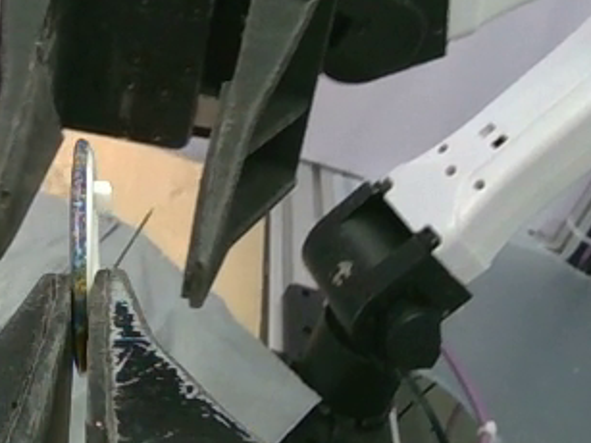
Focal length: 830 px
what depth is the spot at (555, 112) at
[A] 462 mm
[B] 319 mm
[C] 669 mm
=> [A]
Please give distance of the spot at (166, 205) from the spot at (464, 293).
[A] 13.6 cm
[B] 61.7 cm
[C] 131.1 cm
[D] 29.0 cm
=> [D]
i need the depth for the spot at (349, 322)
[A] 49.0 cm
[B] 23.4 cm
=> [A]
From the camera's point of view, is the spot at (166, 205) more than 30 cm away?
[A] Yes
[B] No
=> [A]
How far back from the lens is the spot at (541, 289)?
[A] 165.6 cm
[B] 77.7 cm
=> [B]
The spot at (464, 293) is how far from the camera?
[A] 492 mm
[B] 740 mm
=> [A]
